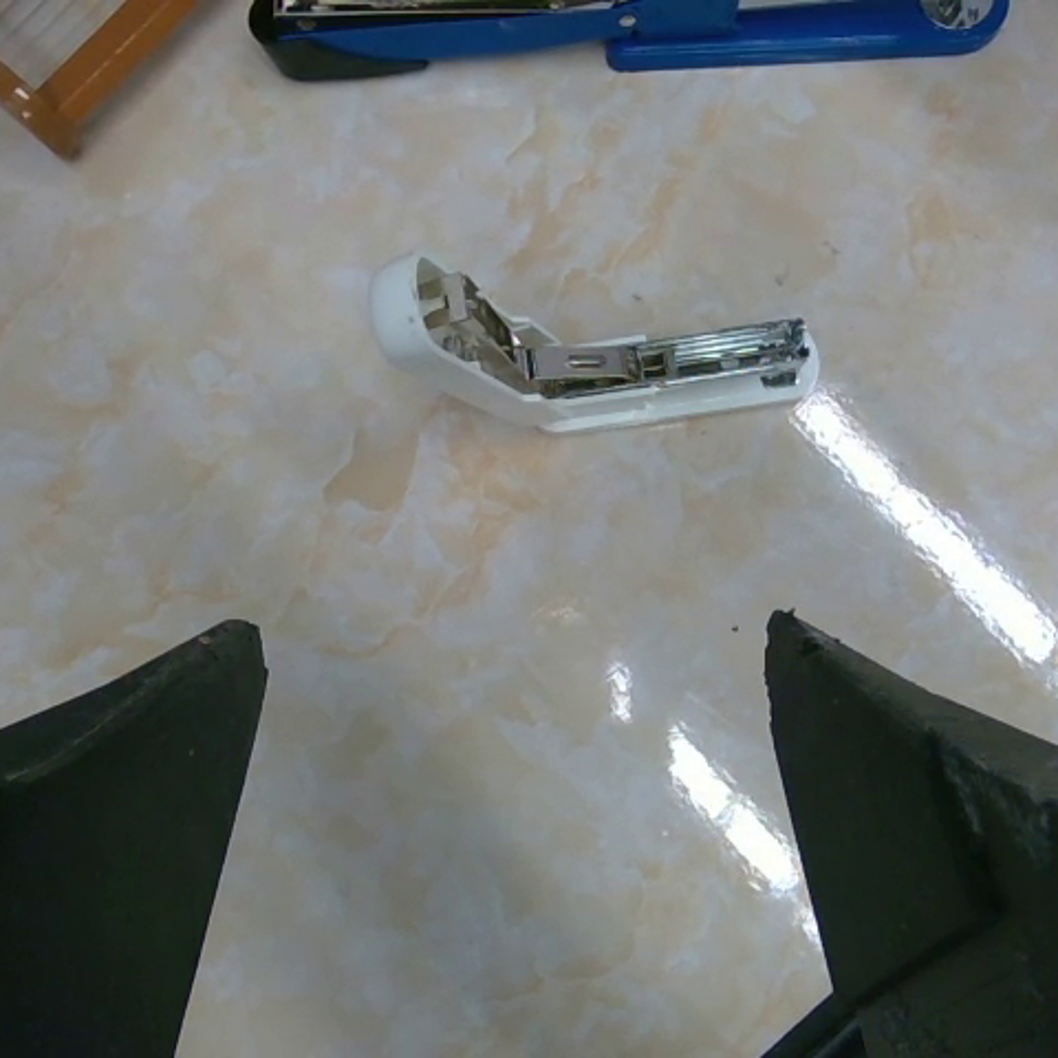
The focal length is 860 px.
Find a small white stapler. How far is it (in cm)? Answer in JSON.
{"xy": [439, 329], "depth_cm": 22.3}
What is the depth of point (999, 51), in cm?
33.1
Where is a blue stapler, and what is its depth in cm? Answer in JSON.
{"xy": [318, 38], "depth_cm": 32.7}
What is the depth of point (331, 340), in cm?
33.4
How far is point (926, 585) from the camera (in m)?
0.306
